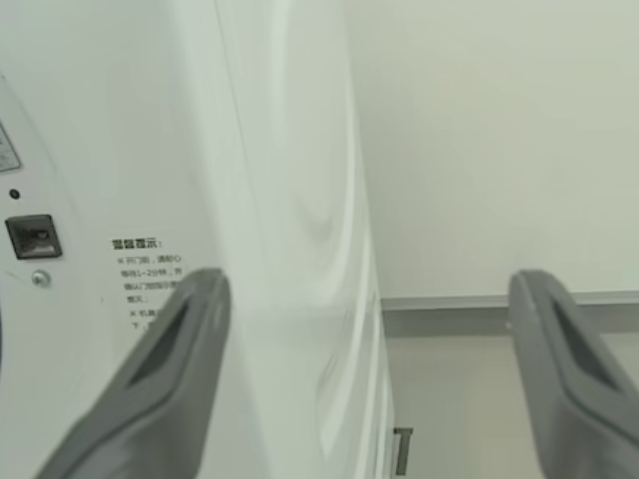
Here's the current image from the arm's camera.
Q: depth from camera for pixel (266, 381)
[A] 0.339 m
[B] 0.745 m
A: A
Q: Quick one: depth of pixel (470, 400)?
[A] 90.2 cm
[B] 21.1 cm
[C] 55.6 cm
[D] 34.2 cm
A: A
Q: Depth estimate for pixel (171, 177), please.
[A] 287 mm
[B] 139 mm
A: A
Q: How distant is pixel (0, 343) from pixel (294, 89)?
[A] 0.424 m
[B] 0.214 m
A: B
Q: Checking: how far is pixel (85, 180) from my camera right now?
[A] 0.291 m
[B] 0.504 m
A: A
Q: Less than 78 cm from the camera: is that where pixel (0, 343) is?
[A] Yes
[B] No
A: A
